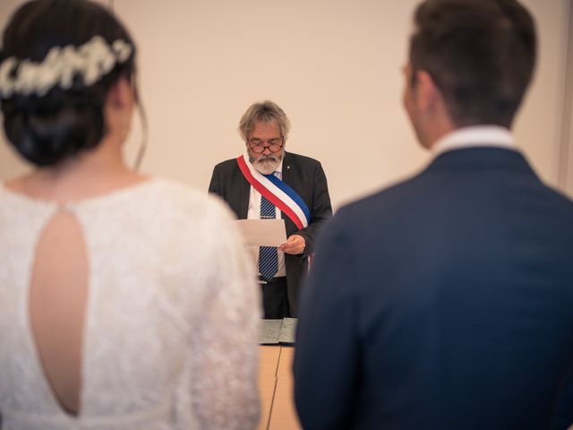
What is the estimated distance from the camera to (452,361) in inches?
28.3

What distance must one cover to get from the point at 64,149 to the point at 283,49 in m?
2.96

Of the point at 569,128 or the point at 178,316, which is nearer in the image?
the point at 178,316

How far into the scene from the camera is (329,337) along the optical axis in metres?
0.77

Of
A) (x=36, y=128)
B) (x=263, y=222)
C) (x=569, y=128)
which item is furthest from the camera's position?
(x=569, y=128)

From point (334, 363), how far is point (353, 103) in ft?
9.53

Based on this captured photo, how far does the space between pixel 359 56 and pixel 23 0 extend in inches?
93.6

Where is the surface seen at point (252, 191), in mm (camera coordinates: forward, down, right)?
(2631, -127, -180)

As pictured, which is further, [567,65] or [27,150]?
[567,65]

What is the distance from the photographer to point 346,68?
11.3 ft

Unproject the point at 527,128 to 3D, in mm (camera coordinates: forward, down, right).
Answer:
(3502, -617, 1723)

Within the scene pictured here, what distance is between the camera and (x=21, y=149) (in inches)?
26.9

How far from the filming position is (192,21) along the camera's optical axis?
3430 mm

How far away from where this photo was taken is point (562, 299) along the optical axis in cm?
73

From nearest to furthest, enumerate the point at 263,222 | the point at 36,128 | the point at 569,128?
the point at 36,128 < the point at 263,222 < the point at 569,128

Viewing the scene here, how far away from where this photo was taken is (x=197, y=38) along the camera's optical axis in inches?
135

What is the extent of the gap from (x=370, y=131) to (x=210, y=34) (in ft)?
4.30

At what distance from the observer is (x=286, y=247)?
231 centimetres

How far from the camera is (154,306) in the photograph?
2.30ft

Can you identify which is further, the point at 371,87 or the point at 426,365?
the point at 371,87

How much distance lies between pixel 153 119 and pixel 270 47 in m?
0.99

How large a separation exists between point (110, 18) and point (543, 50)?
348cm

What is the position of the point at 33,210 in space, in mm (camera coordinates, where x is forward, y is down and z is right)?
(714, -7, -368)
